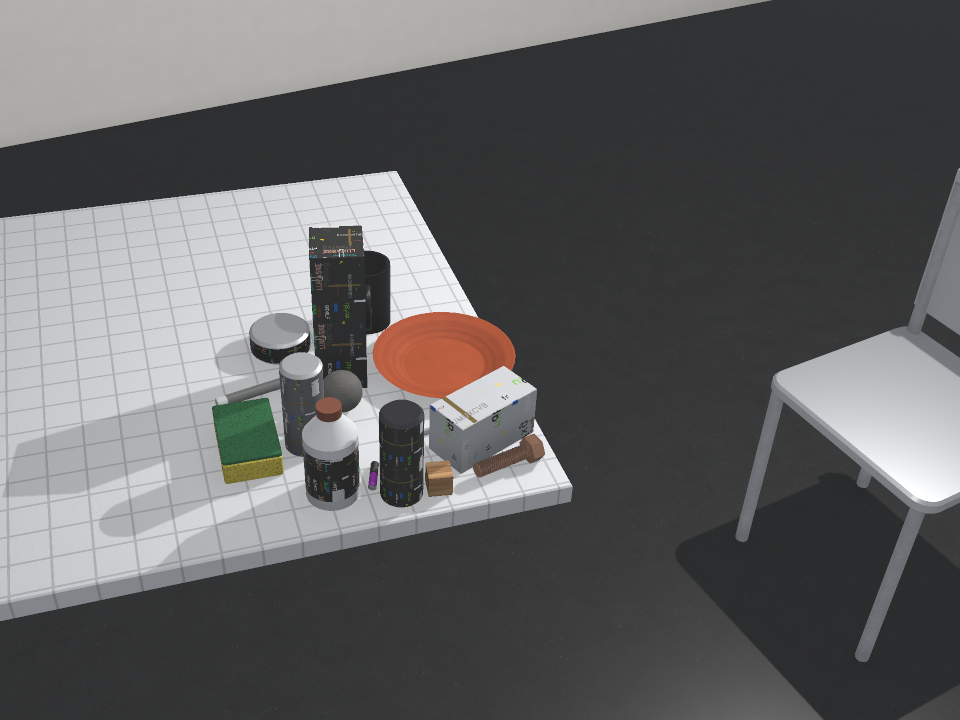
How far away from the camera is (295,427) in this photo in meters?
1.436

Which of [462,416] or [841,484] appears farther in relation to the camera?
[841,484]

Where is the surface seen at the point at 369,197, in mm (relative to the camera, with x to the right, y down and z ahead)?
(-192, -283, 2003)

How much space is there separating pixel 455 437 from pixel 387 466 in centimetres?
10.7

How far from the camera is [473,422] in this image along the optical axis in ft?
4.671

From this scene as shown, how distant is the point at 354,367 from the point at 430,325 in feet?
0.556

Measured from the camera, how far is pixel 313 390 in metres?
1.407

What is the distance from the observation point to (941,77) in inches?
187.92

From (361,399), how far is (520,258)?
201.9 cm

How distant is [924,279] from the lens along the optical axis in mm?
2426

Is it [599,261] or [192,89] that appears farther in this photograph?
[192,89]

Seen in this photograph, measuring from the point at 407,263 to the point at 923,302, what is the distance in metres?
1.222

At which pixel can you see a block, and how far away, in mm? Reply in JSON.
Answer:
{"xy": [439, 478], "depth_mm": 1407}

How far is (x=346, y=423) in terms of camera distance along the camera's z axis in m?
1.352

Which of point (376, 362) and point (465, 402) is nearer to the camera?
point (465, 402)

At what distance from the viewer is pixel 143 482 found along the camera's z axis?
142.3 centimetres

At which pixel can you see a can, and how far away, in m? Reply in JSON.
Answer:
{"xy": [279, 337], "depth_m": 1.612}

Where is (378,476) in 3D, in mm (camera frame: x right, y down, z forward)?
(-128, 147, 1448)

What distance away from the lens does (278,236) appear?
74.40 inches
